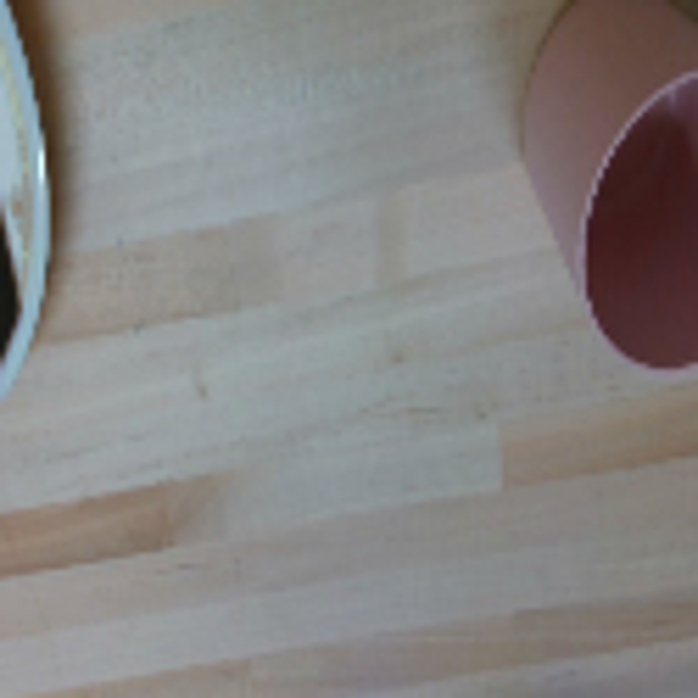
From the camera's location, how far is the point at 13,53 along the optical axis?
0.262 m

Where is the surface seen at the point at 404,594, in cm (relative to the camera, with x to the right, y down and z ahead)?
(3.0, 9.9, 37.3)

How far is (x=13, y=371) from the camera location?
304mm

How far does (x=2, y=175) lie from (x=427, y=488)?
219 millimetres

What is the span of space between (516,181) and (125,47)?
16.7 centimetres

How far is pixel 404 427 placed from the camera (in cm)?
33.8

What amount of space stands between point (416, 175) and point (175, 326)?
121 millimetres

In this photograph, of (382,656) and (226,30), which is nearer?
(226,30)

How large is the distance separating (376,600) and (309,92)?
204 millimetres

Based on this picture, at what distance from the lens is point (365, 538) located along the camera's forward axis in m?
0.360

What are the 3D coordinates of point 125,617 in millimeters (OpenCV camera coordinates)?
(-121, 109, 377)

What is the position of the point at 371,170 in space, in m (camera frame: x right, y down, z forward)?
(0.010, -0.058, 0.297)

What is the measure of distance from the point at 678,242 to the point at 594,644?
0.634 ft

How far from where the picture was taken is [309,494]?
351mm

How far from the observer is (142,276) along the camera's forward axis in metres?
0.312

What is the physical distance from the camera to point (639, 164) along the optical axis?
29.3 centimetres

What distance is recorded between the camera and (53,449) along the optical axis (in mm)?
342

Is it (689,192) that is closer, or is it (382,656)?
(689,192)

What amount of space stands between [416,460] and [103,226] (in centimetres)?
16.8

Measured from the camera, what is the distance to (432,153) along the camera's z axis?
0.295m
